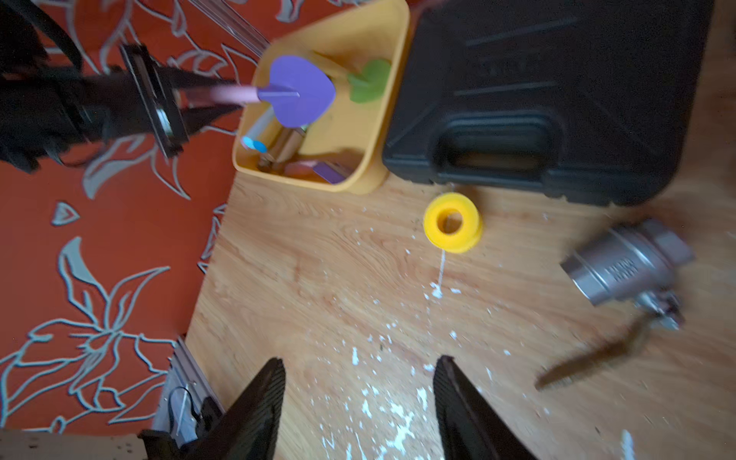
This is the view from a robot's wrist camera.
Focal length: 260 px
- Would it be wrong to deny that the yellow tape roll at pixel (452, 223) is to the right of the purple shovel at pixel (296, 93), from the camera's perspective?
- Yes
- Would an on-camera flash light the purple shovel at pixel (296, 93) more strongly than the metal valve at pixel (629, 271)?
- No
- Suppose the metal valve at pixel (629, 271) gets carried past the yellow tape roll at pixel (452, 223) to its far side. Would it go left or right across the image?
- Left
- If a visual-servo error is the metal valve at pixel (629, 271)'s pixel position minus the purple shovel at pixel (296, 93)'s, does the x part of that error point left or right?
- Right
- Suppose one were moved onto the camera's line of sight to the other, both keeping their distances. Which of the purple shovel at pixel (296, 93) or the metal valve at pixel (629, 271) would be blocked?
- The purple shovel
